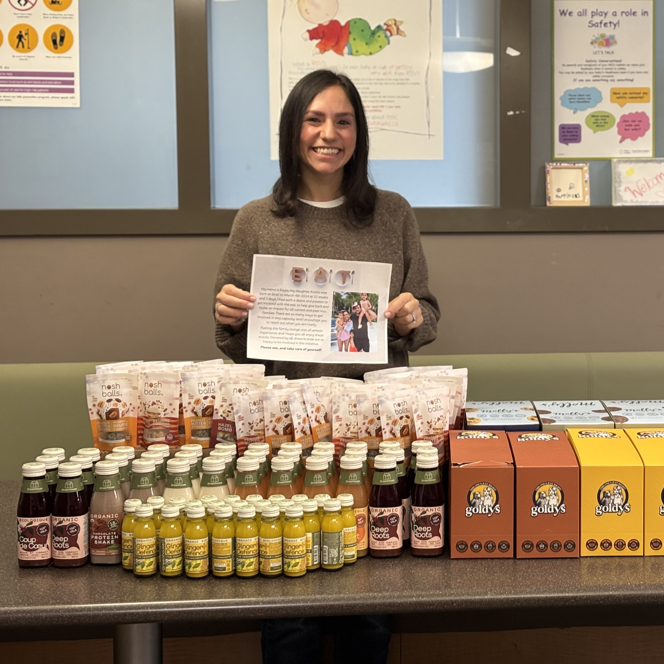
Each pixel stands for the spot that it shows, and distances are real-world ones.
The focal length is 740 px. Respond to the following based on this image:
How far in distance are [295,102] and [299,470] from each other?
45.7 inches

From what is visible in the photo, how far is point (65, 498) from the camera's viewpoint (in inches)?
52.9

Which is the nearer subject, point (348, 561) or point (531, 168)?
point (348, 561)

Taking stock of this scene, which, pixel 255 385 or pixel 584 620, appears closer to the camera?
pixel 255 385

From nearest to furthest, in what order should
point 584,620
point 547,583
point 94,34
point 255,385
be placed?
1. point 547,583
2. point 255,385
3. point 584,620
4. point 94,34

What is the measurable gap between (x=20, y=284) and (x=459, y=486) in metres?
2.22

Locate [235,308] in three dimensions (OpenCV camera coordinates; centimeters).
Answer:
(-26, -6, 195)

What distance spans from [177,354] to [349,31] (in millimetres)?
1488

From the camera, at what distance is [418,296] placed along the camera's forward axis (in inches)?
86.2

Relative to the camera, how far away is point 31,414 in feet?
9.00

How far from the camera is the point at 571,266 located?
3035 millimetres

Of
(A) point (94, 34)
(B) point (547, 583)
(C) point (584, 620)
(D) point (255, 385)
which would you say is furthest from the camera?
(A) point (94, 34)

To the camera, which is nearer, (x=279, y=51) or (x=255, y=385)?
(x=255, y=385)

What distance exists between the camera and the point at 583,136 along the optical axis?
120 inches

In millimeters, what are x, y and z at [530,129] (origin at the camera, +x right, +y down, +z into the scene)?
(808, -823, 2994)

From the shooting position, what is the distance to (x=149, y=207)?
118 inches

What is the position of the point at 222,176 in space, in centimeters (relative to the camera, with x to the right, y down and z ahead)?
(-45, -64, 304)

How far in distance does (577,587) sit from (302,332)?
3.10ft

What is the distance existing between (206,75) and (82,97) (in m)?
0.52

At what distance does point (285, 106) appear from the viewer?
2160mm

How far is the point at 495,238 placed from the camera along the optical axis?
9.89 feet

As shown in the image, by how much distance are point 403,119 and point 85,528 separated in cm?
222

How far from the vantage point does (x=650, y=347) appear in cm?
306
